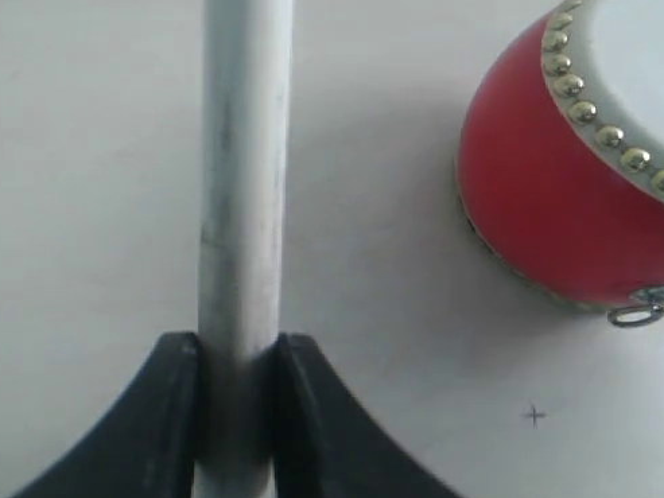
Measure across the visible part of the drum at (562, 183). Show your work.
Physical size: about 12.8 cm
Endpoints: (562, 2), (562, 298)
Apparent size = 298 - 2 = 296 px
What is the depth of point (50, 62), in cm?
34.4
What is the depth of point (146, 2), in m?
0.372
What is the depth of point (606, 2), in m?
0.256
